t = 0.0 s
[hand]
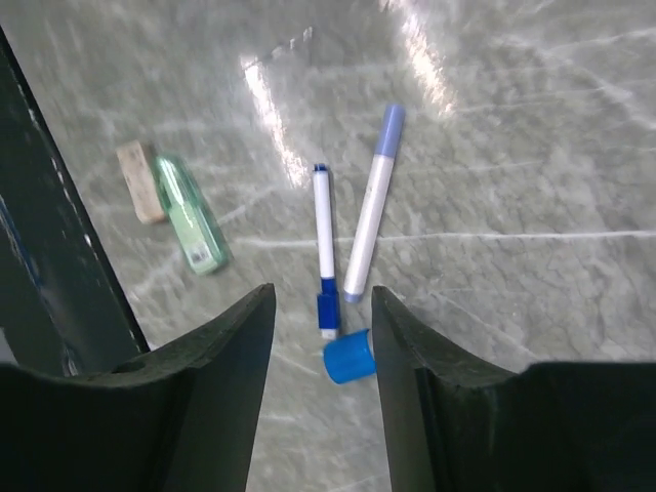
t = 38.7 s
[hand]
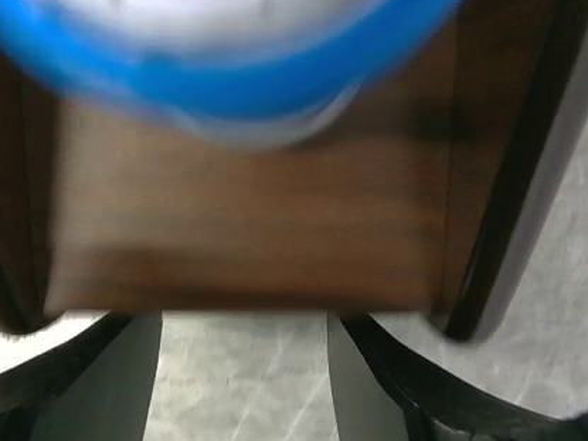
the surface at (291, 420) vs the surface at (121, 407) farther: The surface at (291, 420)
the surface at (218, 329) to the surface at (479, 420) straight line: 124 mm
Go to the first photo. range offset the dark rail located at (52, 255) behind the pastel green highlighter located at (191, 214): 42 mm
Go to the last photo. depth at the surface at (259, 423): 188 mm
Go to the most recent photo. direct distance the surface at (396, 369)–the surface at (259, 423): 109 mm
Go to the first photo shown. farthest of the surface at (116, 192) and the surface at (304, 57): The surface at (116, 192)
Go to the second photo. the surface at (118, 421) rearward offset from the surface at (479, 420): 40 mm
